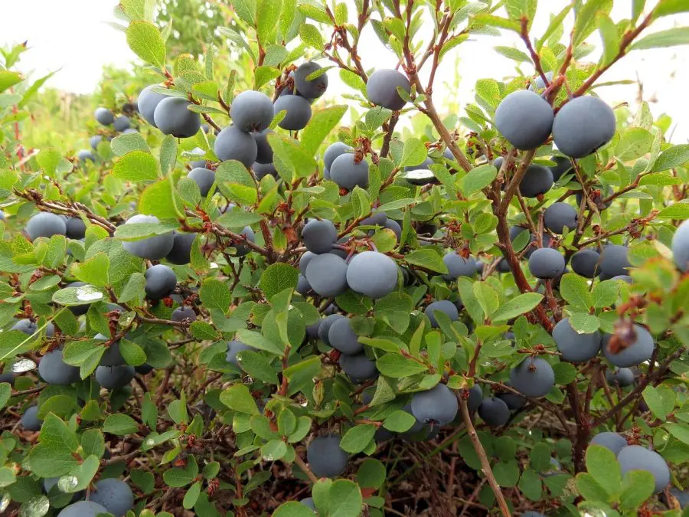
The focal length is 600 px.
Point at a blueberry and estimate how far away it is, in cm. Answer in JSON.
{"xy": [583, 126], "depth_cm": 10.2}
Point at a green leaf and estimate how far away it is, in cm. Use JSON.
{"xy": [604, 468], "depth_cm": 10.4}
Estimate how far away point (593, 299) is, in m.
0.127
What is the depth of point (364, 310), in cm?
13.1
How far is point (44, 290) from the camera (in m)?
0.138
